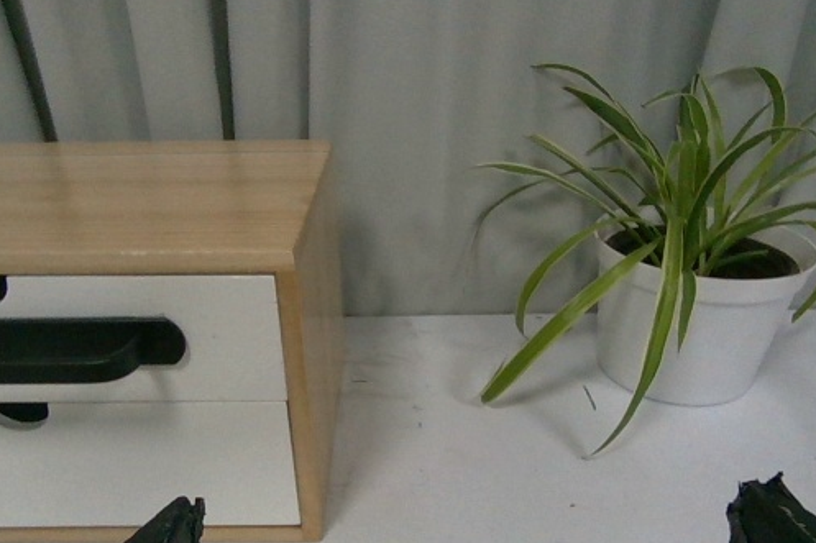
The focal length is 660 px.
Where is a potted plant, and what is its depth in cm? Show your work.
Location: (693, 235)
Endpoints: (694, 77), (694, 402)
Apparent size = 402 - 77 = 325 px
Real size ≈ 28.5 cm
Depth = focal length * real size / apparent size = 660 * 28.5 / 325 = 57.9 cm
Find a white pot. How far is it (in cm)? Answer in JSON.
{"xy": [738, 315], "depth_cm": 51.0}
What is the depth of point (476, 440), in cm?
53.7
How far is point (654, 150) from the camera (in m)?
0.583
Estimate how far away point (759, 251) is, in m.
0.557
